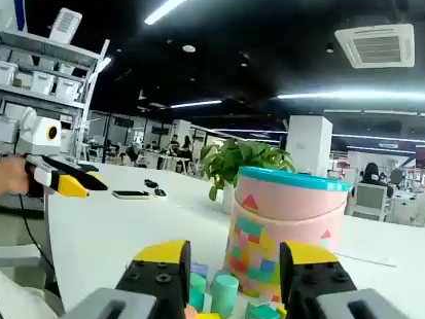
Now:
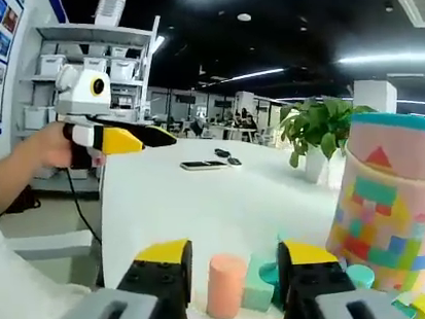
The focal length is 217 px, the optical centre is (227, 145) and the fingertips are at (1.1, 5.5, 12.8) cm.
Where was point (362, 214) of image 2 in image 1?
[240, 242]
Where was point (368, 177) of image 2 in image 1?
[244, 216]
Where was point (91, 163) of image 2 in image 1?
[43, 194]
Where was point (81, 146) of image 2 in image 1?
[40, 183]
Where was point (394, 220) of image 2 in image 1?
[261, 248]
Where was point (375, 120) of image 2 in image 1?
[251, 174]
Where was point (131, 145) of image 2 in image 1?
[79, 191]
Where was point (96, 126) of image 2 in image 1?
[53, 171]
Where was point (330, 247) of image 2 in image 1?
[223, 266]
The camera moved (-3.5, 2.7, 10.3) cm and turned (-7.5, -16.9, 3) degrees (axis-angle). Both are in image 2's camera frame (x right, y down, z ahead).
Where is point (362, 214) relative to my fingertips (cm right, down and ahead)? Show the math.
Match in image 1: (240, 242)
Lens distortion: too large to triangulate
Estimated depth ≈ 20.4 cm
Right of the camera ≈ 15.5 cm
Down from the camera ≈ 7.9 cm
Offset = (right, down, depth) - fingertips = (15.5, 7.9, 20.4) - (1.1, 5.5, 12.8) = (14.4, 2.4, 7.6) cm
If I closed now, would that point be between the fingertips? no
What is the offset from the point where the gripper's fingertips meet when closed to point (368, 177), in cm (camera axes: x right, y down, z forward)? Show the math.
Match in image 1: (244, 216)
Lens distortion: too large to triangulate
Estimated depth ≈ 20.0 cm
Right of the camera ≈ 15.6 cm
Down from the camera ≈ 3.5 cm
Offset = (right, down, depth) - fingertips = (15.6, 3.5, 20.0) - (1.1, 5.5, 12.8) = (14.5, -2.0, 7.2) cm
If I closed now, would that point be between the fingertips? no
